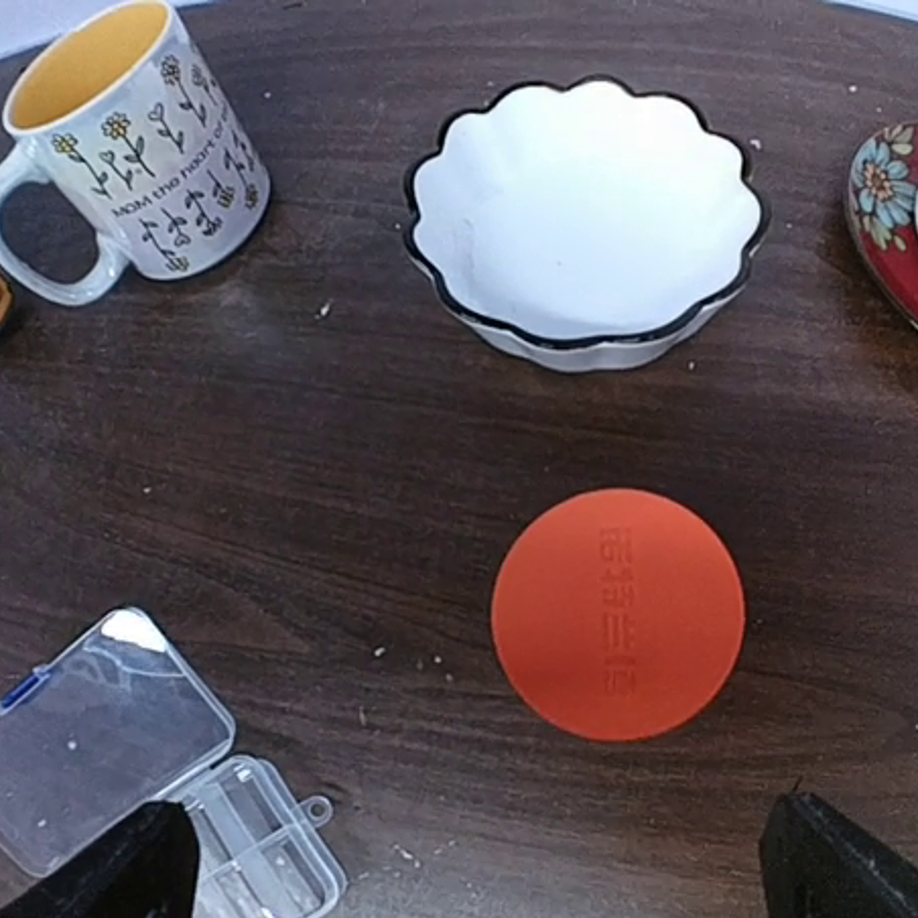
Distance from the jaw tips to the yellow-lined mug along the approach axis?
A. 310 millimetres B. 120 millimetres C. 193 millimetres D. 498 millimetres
C
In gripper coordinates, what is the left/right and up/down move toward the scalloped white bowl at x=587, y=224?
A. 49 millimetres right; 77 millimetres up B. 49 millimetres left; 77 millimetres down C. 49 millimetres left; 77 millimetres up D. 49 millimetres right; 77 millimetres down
A
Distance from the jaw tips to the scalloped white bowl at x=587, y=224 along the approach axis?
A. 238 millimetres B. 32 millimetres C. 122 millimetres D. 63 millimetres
A
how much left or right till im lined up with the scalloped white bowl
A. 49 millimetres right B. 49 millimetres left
A
